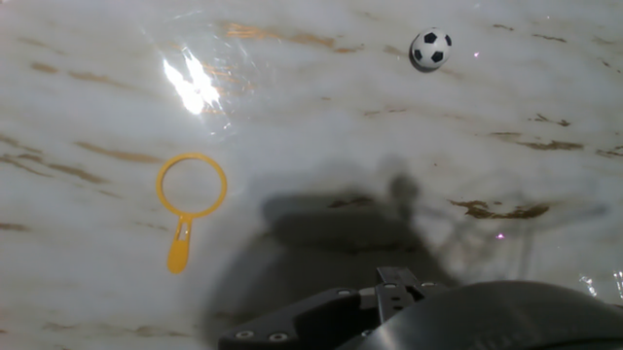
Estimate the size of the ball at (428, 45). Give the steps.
Actual span ~ 3.4 cm
Opposite edges: (418, 35), (444, 61)
Apparent span = sqrt((444 - 418)**2 + (61 - 35)**2) = 37 px
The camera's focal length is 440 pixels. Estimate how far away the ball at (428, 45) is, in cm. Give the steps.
Depth = focal length * actual span / apparent span = 440 * 3.4 / 37 = 40.4 cm
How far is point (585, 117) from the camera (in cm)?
46.1
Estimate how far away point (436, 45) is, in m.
0.39
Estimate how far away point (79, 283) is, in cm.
39.1
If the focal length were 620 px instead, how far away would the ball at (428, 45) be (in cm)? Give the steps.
Depth = focal length * actual span / apparent span = 620 * 3.4 / 37 = 57.0 cm
